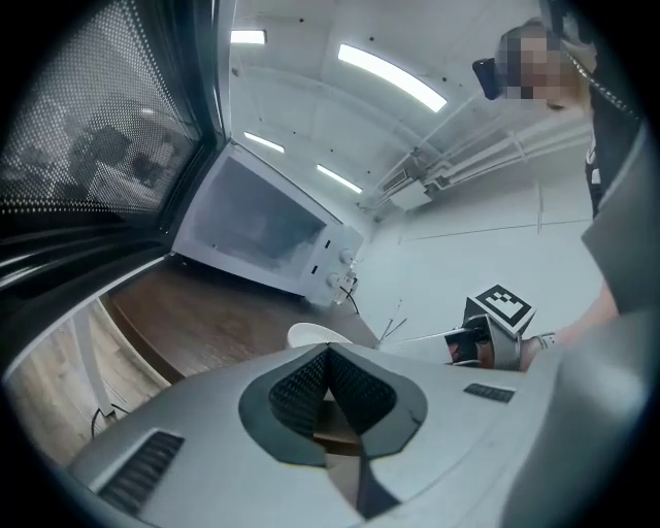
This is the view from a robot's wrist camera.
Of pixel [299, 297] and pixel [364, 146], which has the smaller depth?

Between pixel [299, 297] and pixel [364, 146], the one that comes first in depth is pixel [299, 297].

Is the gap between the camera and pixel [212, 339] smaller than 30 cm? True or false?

True.

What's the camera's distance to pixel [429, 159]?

From where the picture was taken, pixel [429, 159] is about 210 cm away.

